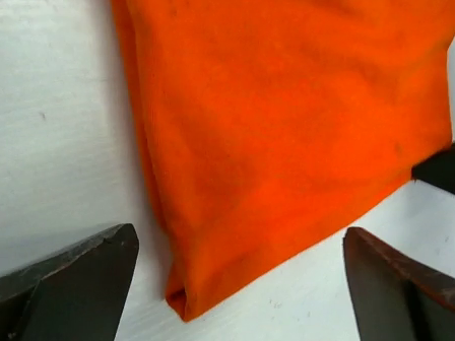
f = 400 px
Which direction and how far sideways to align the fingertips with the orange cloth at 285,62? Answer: 2.0 centimetres right
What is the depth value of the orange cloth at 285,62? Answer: Around 17.0 centimetres
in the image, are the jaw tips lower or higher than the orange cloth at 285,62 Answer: Lower
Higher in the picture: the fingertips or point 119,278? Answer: The fingertips
